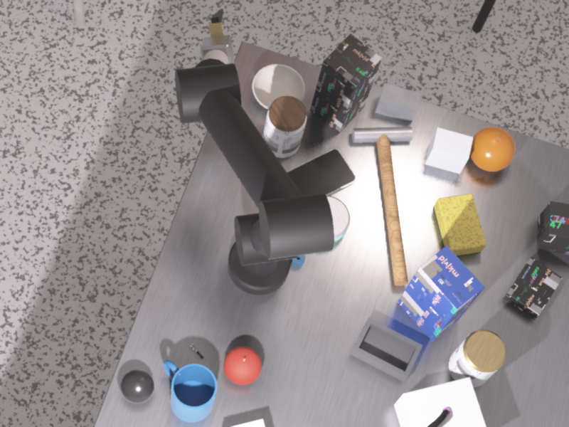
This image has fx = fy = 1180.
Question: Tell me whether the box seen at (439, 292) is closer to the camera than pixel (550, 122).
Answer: Yes.

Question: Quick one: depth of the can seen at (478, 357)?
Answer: 1.95 metres.

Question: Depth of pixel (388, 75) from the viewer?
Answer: 3.29 metres.

